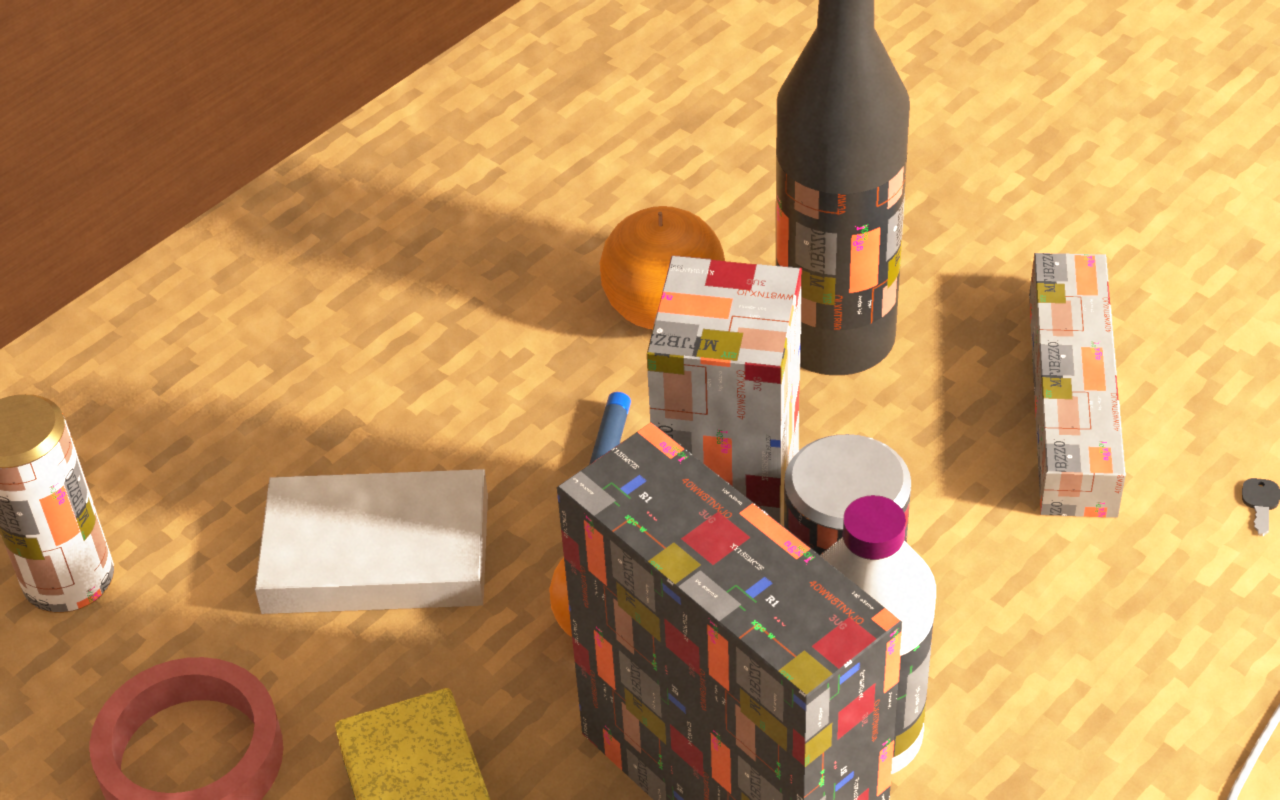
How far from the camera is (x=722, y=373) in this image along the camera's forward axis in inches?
44.60

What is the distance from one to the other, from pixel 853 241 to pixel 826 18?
0.14 m

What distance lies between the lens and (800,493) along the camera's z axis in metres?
1.16

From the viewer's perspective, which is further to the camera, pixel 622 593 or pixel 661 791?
pixel 661 791

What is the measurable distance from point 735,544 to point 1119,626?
0.31 metres

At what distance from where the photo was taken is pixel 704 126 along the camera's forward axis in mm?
1553

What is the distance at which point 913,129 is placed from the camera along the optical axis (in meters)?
1.54

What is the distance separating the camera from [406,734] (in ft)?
3.84

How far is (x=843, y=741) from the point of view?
1.02 meters

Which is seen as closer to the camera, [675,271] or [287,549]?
[675,271]

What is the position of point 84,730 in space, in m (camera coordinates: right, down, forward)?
(-0.304, 0.181, 1.225)

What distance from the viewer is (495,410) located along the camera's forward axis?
1.38m

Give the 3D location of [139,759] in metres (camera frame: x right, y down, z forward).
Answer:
(-0.271, 0.195, 1.210)

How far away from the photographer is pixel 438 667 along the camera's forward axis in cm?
124.4

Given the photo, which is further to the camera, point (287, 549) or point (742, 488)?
point (287, 549)

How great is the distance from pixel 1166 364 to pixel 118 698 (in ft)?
2.15

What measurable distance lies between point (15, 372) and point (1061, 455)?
0.65 m
